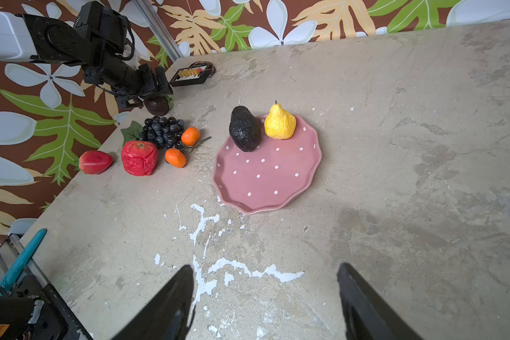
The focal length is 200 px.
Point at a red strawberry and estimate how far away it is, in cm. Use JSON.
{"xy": [94, 162], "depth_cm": 50.8}
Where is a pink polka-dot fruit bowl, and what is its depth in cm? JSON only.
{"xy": [268, 173], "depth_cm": 33.9}
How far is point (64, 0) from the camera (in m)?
0.533
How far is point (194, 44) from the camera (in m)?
0.760
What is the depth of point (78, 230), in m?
0.439
